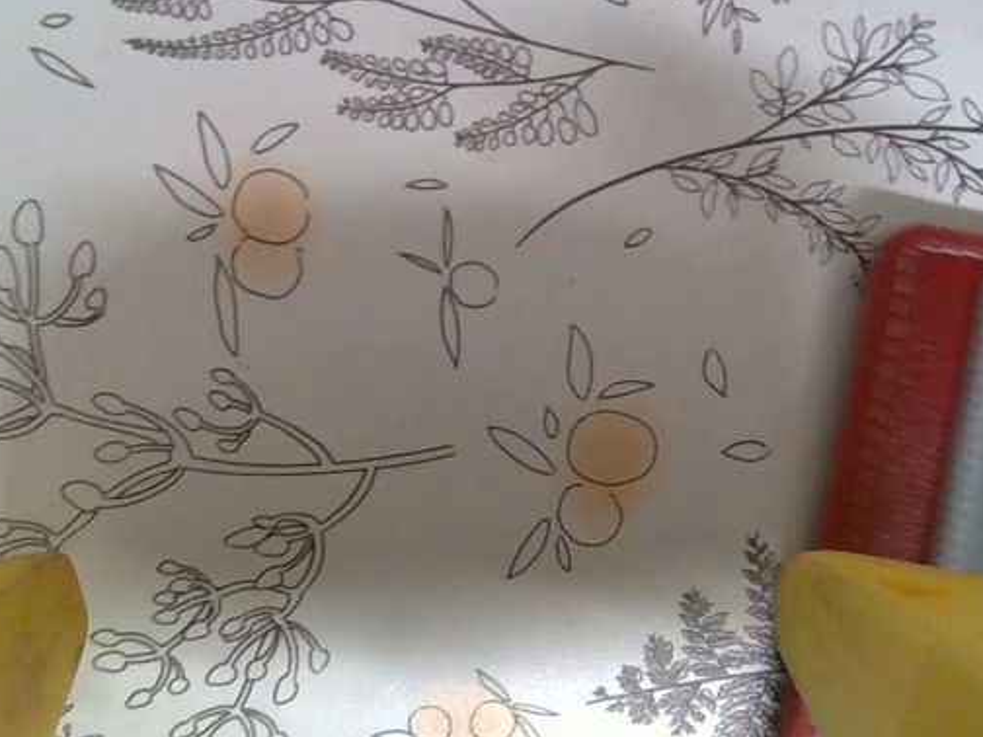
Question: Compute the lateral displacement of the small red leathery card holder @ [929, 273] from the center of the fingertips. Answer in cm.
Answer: 6.5 centimetres to the right

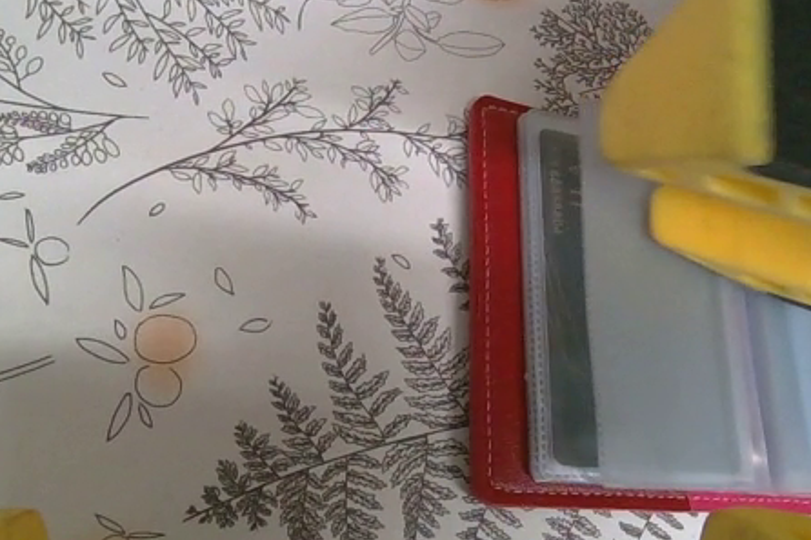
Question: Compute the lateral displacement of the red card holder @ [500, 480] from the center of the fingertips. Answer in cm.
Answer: 2.3 centimetres to the right

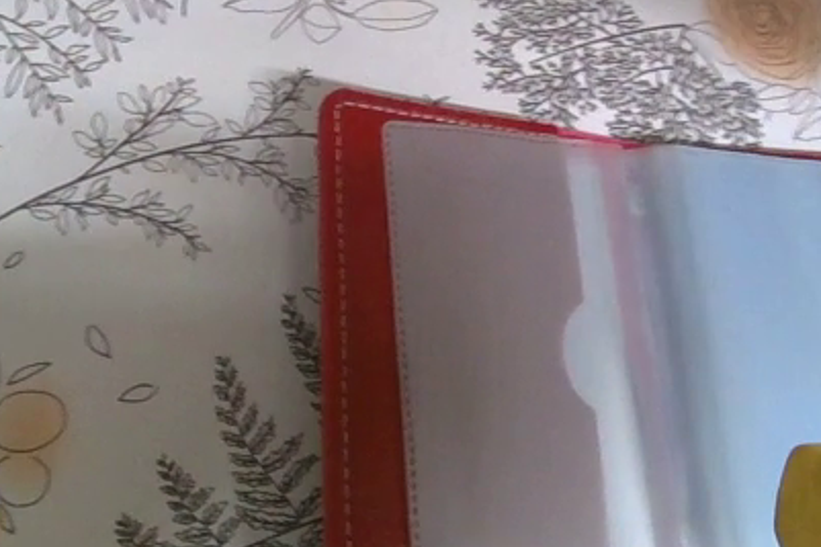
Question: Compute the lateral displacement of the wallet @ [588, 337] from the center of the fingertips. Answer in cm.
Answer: 4.5 centimetres to the right

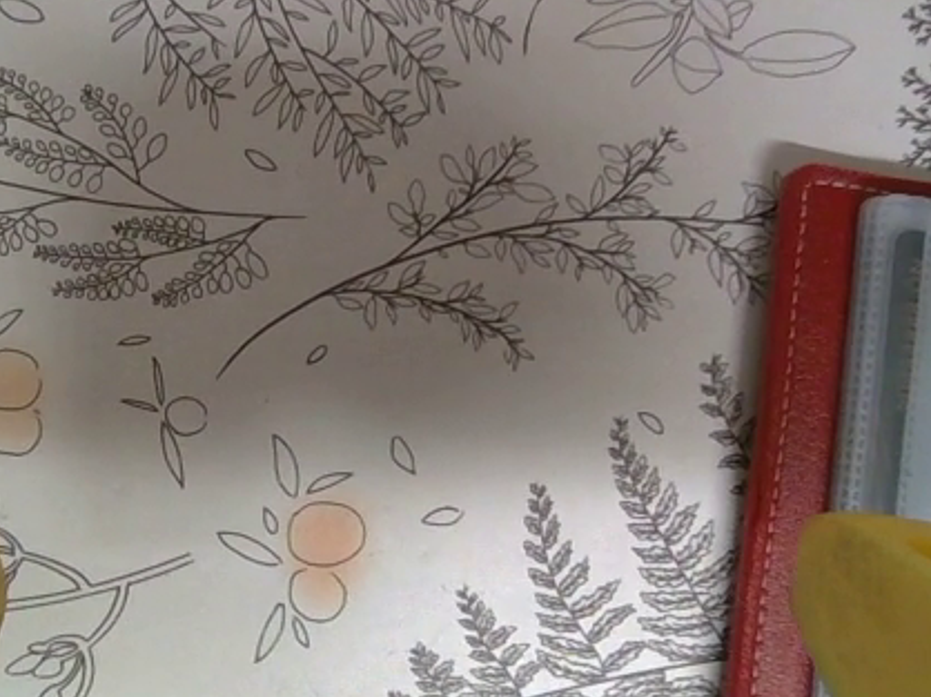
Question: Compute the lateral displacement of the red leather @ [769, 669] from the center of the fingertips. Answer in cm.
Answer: 5.7 centimetres to the right

